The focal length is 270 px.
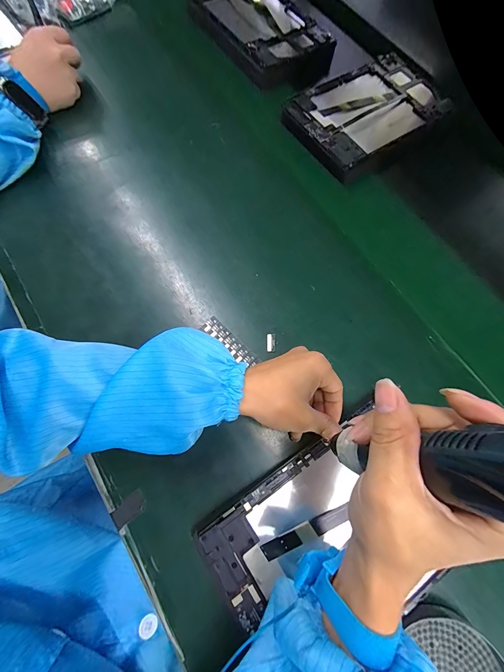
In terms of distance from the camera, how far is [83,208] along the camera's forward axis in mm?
350

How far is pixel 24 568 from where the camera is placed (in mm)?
209

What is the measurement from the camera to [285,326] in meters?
0.320

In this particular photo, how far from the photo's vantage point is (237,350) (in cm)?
30.7

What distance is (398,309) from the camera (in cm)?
33.7

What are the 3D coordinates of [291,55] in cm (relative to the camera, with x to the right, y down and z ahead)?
(6.5, -46.8, 45.8)

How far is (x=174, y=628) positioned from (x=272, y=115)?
0.632m

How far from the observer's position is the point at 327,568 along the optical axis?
0.181m

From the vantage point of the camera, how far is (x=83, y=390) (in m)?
0.219

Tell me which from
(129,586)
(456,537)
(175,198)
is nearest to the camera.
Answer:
(456,537)

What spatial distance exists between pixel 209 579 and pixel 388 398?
0.745 ft

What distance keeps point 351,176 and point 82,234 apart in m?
0.368

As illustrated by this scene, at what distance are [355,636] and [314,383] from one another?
0.154 meters

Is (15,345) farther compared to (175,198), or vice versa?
(175,198)

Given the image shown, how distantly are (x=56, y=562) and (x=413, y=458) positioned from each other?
11.57 inches

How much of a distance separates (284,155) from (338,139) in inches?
3.02

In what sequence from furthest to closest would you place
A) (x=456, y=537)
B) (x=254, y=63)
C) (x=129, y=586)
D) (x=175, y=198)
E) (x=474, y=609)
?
(x=254, y=63) > (x=175, y=198) > (x=129, y=586) > (x=474, y=609) > (x=456, y=537)

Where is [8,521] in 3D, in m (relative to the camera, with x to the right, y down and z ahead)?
(-0.184, 0.140, 0.207)

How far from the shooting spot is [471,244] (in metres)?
1.008

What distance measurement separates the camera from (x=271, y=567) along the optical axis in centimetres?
23.9

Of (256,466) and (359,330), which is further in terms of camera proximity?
(359,330)

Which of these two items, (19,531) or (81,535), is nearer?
(19,531)

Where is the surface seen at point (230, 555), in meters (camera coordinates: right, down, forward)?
(-0.019, 0.191, 0.239)
